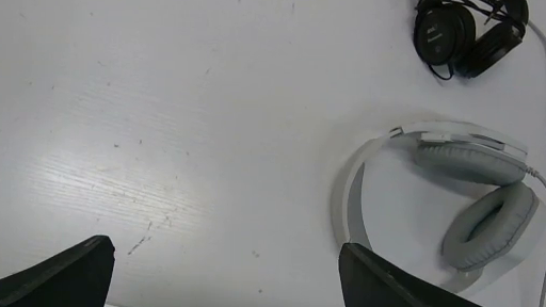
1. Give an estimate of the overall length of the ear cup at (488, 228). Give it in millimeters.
112
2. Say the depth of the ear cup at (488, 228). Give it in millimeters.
437
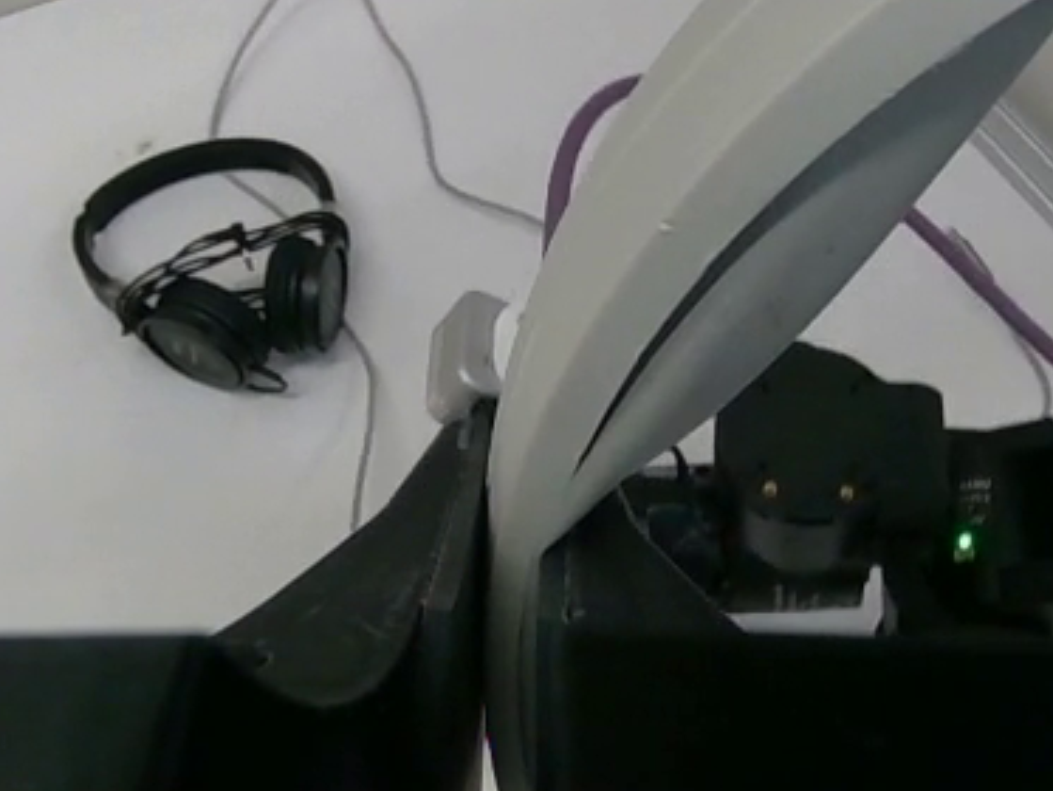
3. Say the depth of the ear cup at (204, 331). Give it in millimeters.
596
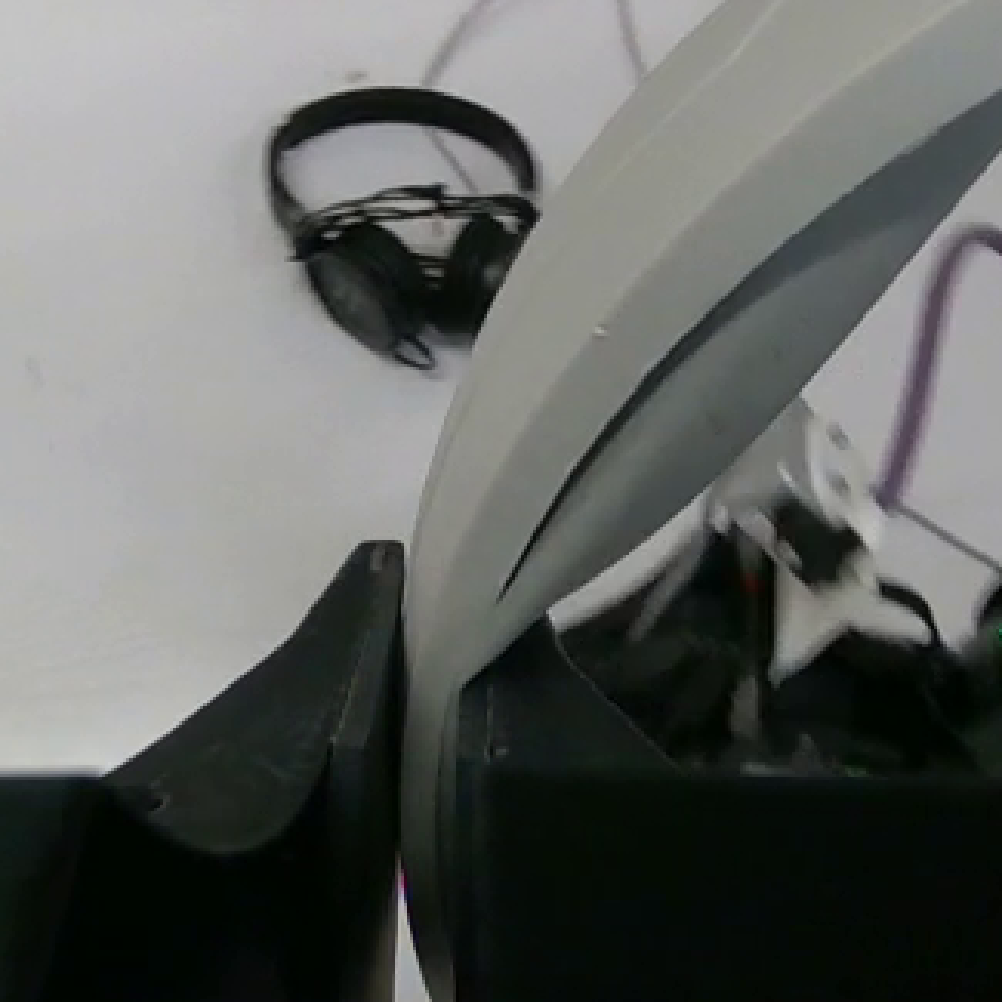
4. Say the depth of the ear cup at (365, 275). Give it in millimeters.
621
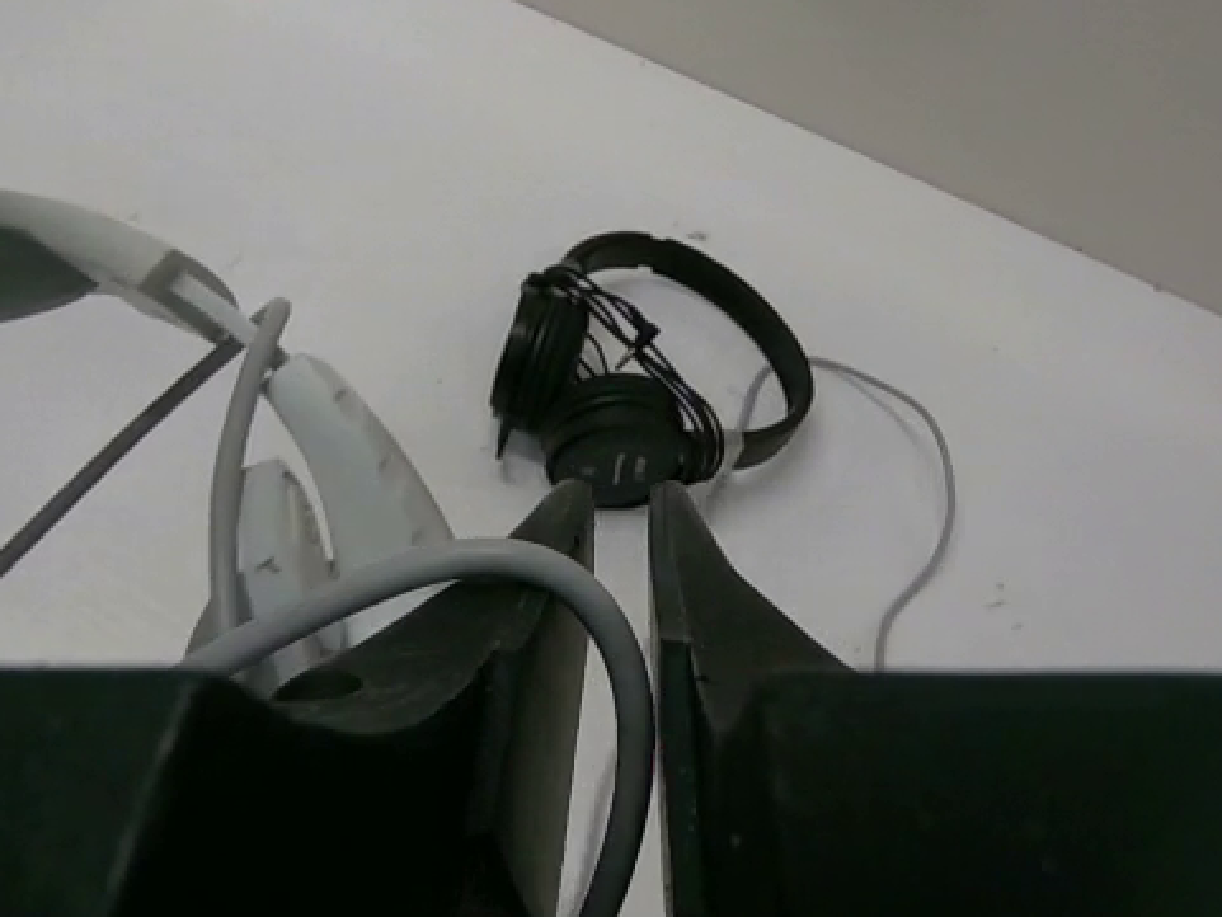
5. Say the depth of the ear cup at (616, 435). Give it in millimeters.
449
